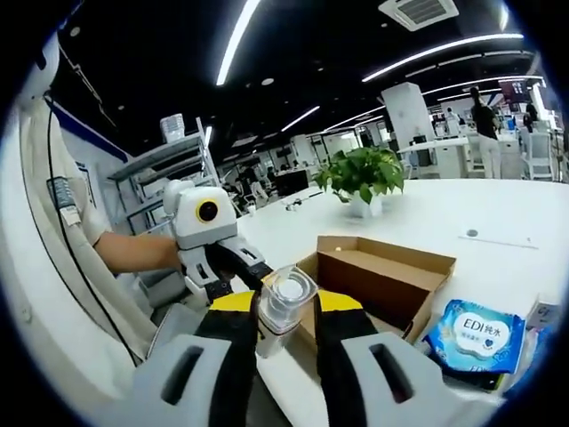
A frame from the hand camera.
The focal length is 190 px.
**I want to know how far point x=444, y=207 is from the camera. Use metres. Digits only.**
0.52

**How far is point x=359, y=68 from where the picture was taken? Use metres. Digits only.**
2.88

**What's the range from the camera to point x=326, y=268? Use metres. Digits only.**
0.41

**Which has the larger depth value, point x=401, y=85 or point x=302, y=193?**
point x=401, y=85

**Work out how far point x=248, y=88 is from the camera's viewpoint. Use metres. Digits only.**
2.88

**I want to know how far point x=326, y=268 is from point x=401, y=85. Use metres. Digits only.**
5.91

